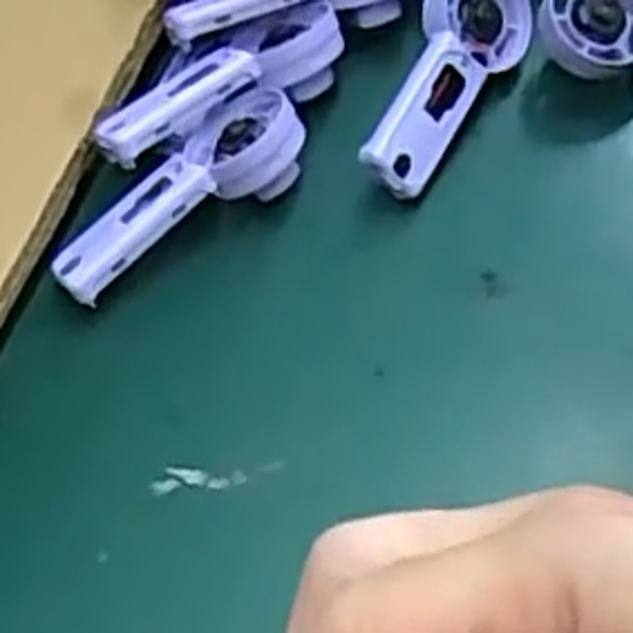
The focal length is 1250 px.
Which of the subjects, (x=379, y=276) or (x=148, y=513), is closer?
(x=148, y=513)

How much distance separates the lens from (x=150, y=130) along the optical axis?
40.6 centimetres

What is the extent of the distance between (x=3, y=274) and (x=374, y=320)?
116 mm

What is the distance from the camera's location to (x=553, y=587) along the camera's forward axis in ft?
0.686

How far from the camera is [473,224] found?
41.2cm

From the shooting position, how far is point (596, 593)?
0.207 meters

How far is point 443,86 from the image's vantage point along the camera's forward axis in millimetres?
417

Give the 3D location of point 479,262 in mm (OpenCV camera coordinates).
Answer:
(53, -18, 405)

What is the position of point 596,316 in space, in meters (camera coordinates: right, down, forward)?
(0.088, 0.000, 0.389)

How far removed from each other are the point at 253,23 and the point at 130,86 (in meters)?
0.050

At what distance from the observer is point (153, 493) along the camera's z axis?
0.369 metres

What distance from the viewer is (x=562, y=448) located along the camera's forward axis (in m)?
0.367

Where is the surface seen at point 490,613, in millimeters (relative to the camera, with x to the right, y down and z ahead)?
(29, 49, 211)

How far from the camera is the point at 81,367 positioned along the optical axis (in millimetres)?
390

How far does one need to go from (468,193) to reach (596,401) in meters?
0.087

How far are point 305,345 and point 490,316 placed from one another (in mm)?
59

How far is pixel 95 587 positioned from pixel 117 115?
0.503 feet

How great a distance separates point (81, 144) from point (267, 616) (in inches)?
6.54

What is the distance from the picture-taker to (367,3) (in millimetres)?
443
